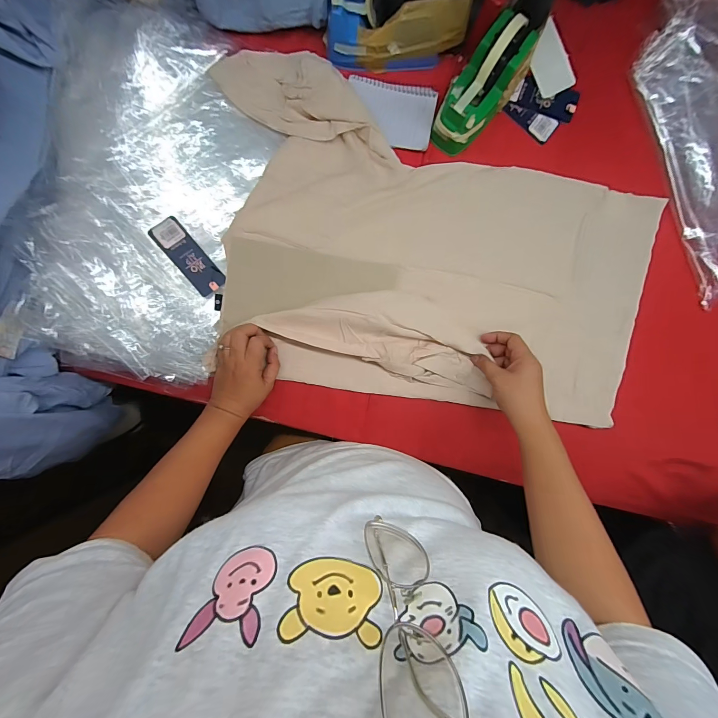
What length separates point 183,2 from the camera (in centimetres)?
43.0

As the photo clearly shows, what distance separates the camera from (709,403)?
573 mm

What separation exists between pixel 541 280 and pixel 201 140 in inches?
22.15

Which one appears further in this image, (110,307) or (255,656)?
(110,307)

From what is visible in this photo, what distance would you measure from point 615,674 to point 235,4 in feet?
2.529

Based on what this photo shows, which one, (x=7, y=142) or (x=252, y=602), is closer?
(x=252, y=602)

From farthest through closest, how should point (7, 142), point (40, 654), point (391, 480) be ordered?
1. point (7, 142)
2. point (391, 480)
3. point (40, 654)

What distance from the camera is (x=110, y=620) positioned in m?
0.202

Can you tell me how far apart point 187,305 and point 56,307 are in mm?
165

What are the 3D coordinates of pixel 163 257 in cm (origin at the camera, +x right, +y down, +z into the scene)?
(-29.0, -15.1, 47.9)

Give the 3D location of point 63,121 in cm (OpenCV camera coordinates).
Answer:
(-38.5, -30.9, 42.0)

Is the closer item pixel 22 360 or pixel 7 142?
pixel 7 142

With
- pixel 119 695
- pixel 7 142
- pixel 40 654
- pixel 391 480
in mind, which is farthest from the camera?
pixel 7 142

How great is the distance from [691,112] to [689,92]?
27mm

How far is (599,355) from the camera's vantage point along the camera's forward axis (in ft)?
1.724

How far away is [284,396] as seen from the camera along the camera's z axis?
0.525m

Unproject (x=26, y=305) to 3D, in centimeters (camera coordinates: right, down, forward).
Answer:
(-45.7, -7.4, 44.4)

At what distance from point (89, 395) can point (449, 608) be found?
2.066 ft

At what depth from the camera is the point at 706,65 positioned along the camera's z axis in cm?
43.7

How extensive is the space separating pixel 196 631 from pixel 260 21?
683 millimetres

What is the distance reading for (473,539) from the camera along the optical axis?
25.5 centimetres

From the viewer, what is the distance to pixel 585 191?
0.492 meters

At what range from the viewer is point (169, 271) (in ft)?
1.583
